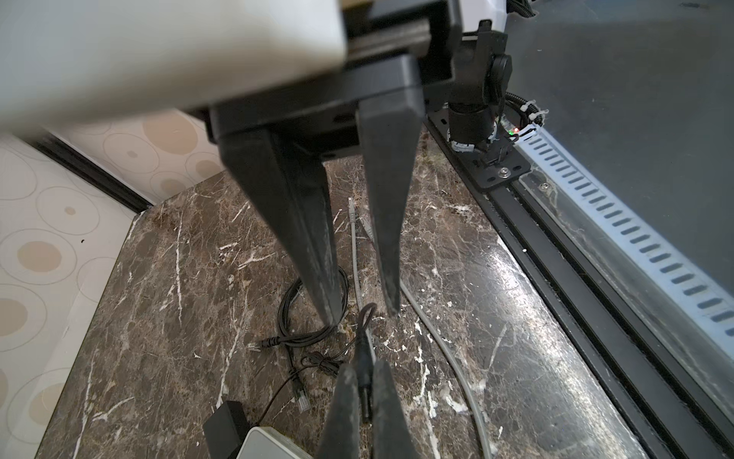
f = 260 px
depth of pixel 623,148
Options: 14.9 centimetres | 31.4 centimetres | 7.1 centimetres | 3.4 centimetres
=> 31.4 centimetres
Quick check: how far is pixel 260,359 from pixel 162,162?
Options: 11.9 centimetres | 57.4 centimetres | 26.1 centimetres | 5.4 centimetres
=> 57.4 centimetres
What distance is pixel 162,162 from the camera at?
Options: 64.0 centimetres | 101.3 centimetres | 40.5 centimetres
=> 64.0 centimetres
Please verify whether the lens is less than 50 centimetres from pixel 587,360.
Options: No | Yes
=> Yes
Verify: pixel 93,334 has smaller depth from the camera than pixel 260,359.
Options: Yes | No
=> No
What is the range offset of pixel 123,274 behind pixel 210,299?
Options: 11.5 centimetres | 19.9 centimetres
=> 11.5 centimetres
